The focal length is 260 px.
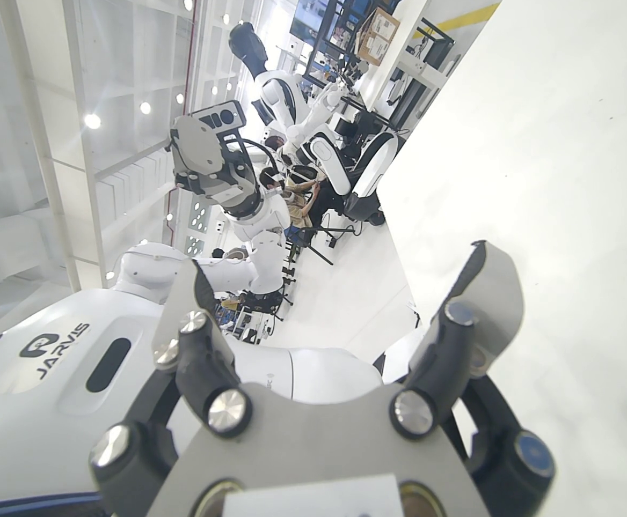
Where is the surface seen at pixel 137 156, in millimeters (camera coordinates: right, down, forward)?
(-3204, -1902, 4540)

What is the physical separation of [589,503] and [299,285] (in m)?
3.99

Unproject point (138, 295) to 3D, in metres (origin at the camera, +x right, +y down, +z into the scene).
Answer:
(-0.334, 0.070, 0.490)

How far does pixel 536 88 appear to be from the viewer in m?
0.27

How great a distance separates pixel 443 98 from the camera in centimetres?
45.5

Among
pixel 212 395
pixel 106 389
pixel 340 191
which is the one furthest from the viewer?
pixel 340 191

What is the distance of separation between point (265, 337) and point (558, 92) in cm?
468.5

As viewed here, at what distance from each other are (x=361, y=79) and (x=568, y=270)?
214.3cm

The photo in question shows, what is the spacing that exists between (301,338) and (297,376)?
9.290 feet

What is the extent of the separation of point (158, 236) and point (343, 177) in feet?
17.50

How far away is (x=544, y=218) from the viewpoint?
21.8 centimetres

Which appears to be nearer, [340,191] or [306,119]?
[306,119]

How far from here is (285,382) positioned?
422 mm

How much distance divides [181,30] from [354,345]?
5.84 metres

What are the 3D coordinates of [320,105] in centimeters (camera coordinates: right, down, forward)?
(5.2, -89.2, 136.1)

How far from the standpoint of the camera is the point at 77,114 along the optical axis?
2.99 meters

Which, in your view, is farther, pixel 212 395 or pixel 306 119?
pixel 306 119

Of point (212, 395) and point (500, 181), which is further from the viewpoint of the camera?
point (500, 181)

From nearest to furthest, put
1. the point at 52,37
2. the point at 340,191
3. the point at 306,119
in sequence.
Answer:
the point at 306,119
the point at 340,191
the point at 52,37

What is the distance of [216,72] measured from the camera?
16.030ft

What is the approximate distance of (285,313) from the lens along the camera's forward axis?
4.37 m

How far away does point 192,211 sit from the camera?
206.89 inches

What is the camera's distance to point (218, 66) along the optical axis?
189.89 inches
